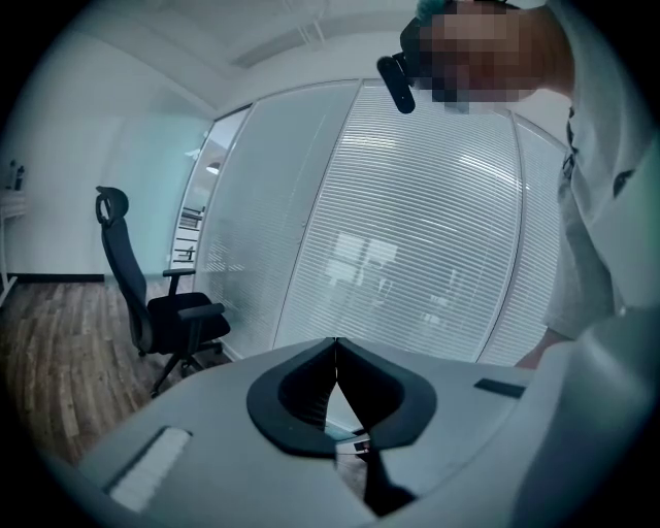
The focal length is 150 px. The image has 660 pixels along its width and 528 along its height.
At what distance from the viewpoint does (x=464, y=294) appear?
1.895ft

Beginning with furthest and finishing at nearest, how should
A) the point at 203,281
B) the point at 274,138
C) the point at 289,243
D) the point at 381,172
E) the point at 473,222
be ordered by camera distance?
the point at 203,281 → the point at 274,138 → the point at 289,243 → the point at 381,172 → the point at 473,222

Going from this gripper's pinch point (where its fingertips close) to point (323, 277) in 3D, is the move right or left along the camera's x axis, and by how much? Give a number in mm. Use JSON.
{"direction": "left", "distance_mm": 52}

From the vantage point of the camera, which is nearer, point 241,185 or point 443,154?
point 443,154

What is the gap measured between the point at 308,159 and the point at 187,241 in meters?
2.459

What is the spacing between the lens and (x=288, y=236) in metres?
0.899

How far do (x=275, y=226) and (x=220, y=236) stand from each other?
2.010 ft

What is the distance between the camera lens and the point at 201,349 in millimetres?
894

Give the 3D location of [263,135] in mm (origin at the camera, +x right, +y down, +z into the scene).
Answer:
(-570, -1061, 1031)

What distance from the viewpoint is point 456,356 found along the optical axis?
56.4cm

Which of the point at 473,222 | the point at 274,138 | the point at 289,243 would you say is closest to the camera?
the point at 473,222

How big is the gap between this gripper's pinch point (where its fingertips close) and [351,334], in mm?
718

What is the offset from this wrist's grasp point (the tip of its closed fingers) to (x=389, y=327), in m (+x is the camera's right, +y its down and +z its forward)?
(0.267, 0.259, 0.579)

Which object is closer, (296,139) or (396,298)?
(396,298)

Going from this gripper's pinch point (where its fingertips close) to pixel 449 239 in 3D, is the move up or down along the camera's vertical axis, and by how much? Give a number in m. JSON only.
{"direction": "up", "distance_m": 0.156}

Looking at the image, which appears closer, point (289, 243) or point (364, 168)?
point (364, 168)

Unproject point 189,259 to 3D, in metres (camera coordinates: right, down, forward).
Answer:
(-2.395, -0.048, 2.089)

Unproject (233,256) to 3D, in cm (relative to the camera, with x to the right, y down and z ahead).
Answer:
(-73.9, -4.5, 106.4)

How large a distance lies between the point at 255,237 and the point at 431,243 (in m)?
1.039

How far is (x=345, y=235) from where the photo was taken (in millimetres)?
780

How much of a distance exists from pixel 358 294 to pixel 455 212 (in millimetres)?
611

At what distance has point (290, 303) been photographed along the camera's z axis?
34.58 inches

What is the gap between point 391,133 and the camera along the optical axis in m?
0.704

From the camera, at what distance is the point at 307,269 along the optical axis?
2.778 feet

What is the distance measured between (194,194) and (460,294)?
3.107m

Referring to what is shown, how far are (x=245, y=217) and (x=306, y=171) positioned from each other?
54.7 cm

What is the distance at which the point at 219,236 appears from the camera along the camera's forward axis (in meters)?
1.139
